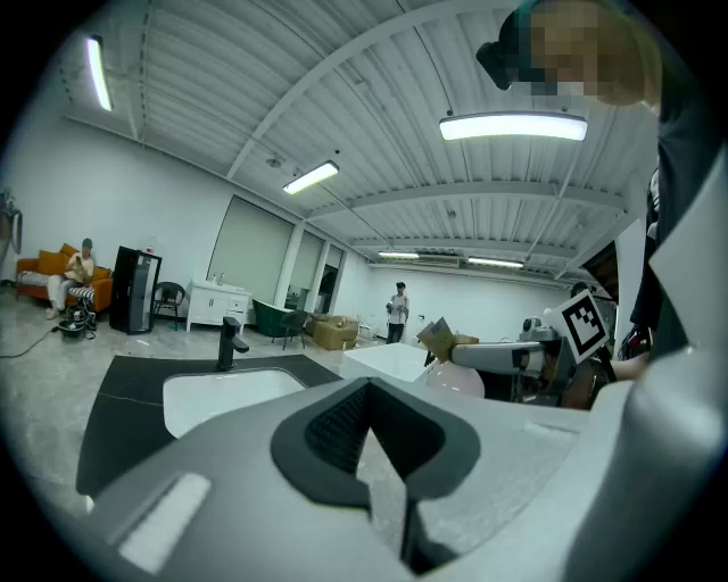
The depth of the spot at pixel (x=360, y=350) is 178cm.
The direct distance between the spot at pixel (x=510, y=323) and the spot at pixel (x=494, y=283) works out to 108cm.
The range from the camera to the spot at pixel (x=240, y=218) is 270cm.
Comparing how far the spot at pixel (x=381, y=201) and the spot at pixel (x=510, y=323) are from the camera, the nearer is the spot at pixel (x=381, y=201).
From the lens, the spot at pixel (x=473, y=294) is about 401cm away.
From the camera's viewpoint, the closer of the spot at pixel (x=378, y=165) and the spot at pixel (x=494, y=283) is the spot at pixel (x=378, y=165).
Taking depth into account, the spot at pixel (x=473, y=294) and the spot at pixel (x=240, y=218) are 554cm apart.
